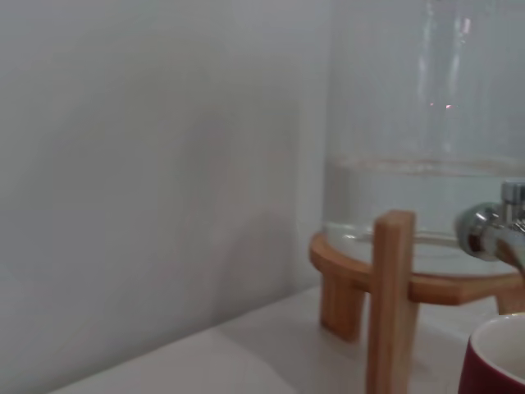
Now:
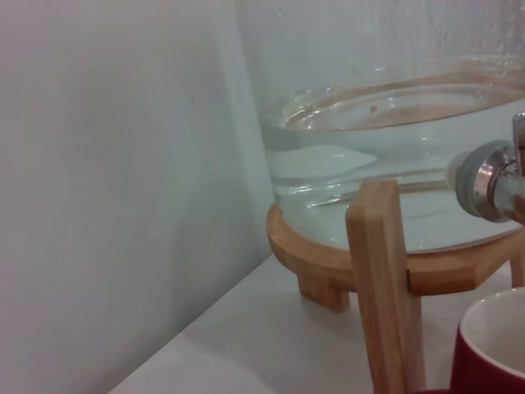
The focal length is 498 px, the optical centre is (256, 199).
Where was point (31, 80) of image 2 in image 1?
[168, 100]
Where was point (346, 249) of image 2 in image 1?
[367, 262]
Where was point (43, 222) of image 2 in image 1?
[145, 203]
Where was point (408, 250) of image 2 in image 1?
[413, 270]
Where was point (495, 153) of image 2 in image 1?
[487, 208]
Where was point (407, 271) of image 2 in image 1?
[410, 282]
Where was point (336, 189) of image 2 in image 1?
[370, 220]
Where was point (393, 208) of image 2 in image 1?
[408, 227]
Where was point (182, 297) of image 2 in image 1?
[222, 301]
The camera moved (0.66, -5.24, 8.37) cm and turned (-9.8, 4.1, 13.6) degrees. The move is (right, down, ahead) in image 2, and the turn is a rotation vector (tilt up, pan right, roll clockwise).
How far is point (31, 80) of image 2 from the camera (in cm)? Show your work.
Match in image 1: (168, 100)
Lens distortion: small
With the camera's turn undone = (168, 100) rotated by (9.8, -4.1, -13.6) degrees = (93, 36)
Parallax in x = 93 - 31 = 62 px
Pixels from centre = 93 - 256 = -163 px
Depth = (focal length * move right - pixels from centre * move ahead) / parallax = (498 * 0.66 - (-163) * 8.37) / 62 = (328.68 - (-1364.31)) / 62 = 1692.99 / 62 = 27.3 cm
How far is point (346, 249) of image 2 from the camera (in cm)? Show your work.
Match in image 1: (367, 262)
Lens distortion: small
With the camera's turn undone = (367, 262) rotated by (9.8, -4.1, -13.6) degrees = (332, 154)
Parallax in y = 154 - 249 = -95 px
Pixels from centre = 154 - 199 = -45 px
Depth = (focal length * move down - pixels from centre * move ahead) / parallax = (498 * (-5.24) - (-45) * 8.37) / (-95) = (-2609.52 - (-376.65)) / (-95) = -2232.87 / (-95) = 23.5 cm
